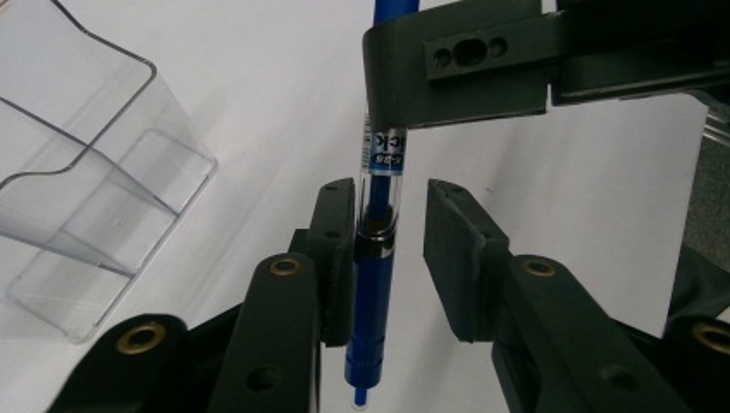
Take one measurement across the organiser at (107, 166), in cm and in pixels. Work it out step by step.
Physical size ~ 14.1 cm
Edge pixels: (107, 42), (107, 314)
Size in the image = 314 - 42 = 272 px
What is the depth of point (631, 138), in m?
0.261
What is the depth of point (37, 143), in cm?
23.2
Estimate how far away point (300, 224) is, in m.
0.228
